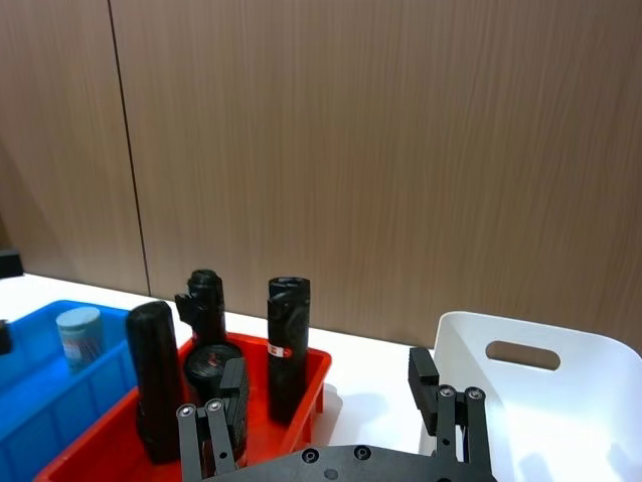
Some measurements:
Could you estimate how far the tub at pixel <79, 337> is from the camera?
Approximately 490 millimeters
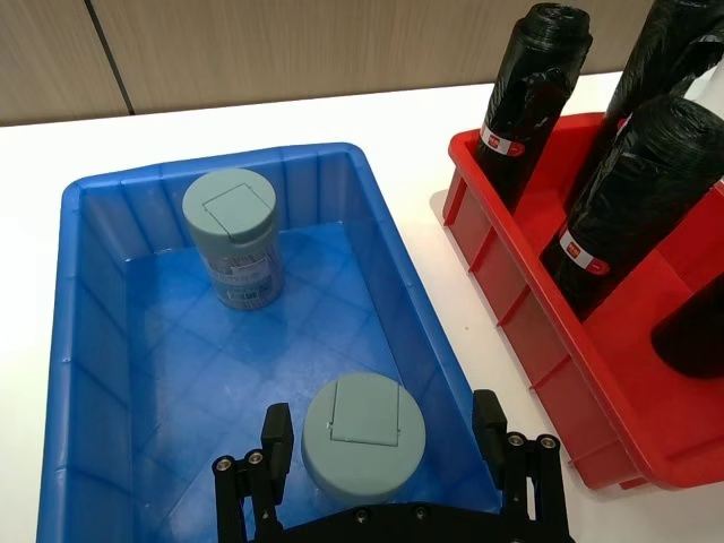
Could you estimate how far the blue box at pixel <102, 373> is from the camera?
Approximately 221 millimeters
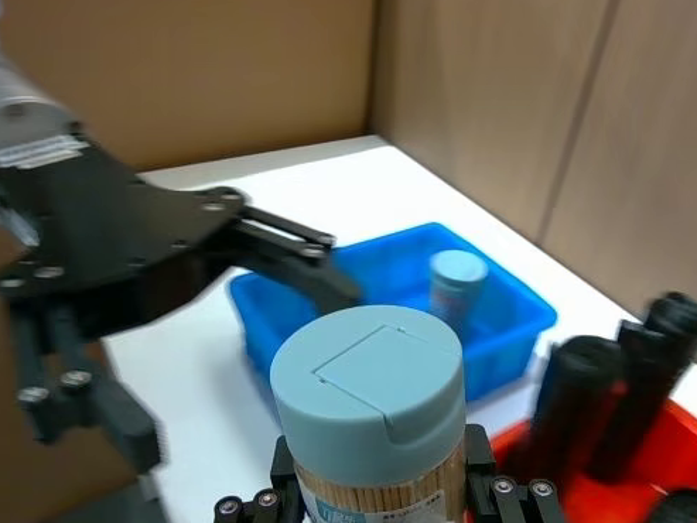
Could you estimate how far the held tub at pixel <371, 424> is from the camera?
Approximately 113 millimeters
